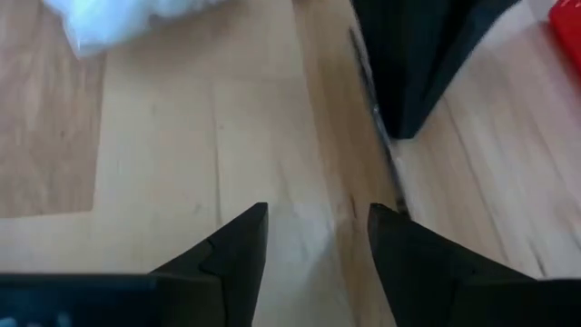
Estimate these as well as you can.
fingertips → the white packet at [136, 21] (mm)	103
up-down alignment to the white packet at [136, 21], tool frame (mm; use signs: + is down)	-68
